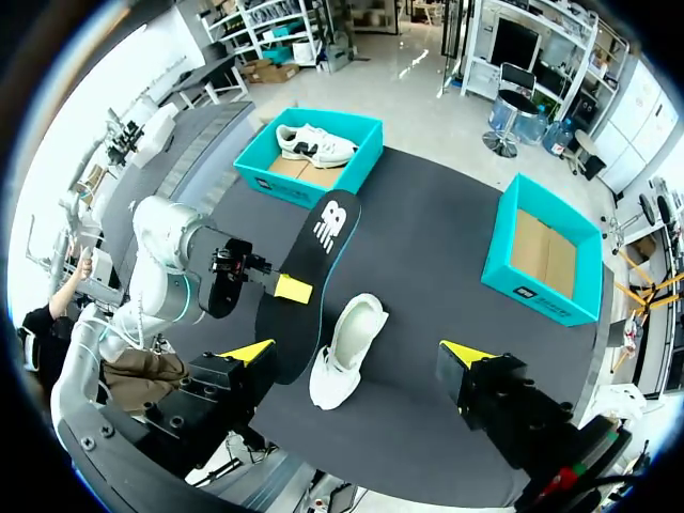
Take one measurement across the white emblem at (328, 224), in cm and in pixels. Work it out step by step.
True span ≈ 4.8 cm
Endpoints: (320, 242), (338, 206)
Span in the image = √((338 - 320)² + (242 - 206)²) = 40 px
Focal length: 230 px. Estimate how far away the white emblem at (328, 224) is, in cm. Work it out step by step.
Distance = focal length · true span / span in the image = 230 · 4.8 / 40 = 27.6 cm
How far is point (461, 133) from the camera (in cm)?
171.3
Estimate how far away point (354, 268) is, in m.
0.575
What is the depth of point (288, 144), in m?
0.642
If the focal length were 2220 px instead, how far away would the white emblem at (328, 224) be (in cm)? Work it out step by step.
Distance = focal length · true span / span in the image = 2220 · 4.8 / 40 = 266.4 cm
